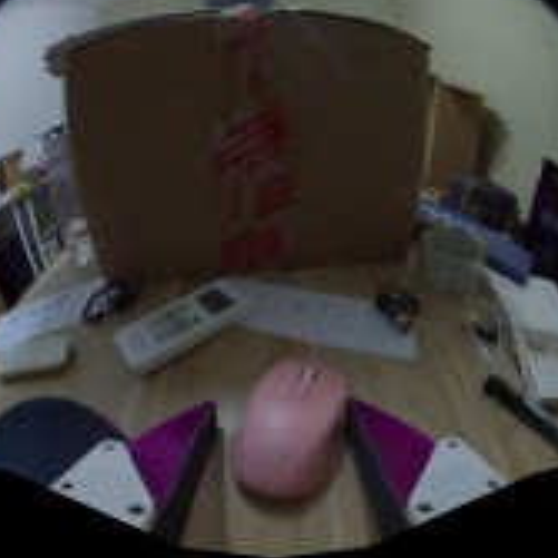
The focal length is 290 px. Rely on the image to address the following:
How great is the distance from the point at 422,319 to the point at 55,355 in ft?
1.25

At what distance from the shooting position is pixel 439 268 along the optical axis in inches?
12.33

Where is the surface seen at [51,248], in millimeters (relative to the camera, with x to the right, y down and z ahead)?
(-1961, -290, 1947)

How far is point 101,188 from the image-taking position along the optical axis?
26.3cm

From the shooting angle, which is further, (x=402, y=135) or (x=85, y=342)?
(x=402, y=135)

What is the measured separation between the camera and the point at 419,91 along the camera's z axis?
0.26 m

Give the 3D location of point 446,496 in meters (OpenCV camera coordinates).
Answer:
(0.052, 0.066, 0.059)

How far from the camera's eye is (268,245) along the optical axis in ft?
1.11

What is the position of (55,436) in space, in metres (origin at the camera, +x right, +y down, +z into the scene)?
(-0.182, 0.125, 0.155)

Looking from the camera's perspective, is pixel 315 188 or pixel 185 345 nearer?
pixel 185 345

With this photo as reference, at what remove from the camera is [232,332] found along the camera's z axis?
272mm

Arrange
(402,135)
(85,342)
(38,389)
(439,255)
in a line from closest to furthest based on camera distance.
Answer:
1. (38,389)
2. (85,342)
3. (402,135)
4. (439,255)

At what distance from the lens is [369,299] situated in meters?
0.31

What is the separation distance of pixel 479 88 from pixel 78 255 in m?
2.19

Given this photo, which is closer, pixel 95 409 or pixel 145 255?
pixel 95 409

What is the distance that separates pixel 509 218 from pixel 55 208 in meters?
1.97

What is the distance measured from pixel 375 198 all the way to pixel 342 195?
44 mm

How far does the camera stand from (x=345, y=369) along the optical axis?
0.23 metres

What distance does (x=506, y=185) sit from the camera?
140.3cm

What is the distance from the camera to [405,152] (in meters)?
0.30

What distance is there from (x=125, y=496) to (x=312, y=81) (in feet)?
1.08

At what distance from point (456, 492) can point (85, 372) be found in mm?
291

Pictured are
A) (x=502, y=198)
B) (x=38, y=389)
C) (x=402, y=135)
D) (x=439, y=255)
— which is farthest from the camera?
(x=502, y=198)
